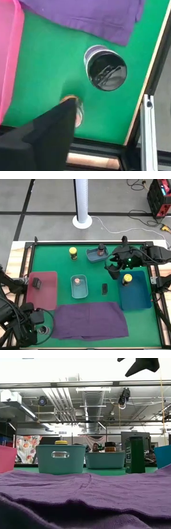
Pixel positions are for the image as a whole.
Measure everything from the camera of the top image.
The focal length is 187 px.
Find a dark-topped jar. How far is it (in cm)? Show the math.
Position in the image: (106, 70)
Endpoints: (94, 86), (113, 51)
Size in the image = sqrt((113 - 94)^2 + (86 - 51)^2) = 40 px
Actual size ≈ 4.4 cm
Depth = focal length * actual size / size in the image = 187 * 4.4 / 40 = 20.6 cm
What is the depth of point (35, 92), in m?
0.312
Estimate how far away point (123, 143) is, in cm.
36.7
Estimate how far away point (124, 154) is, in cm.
35.0
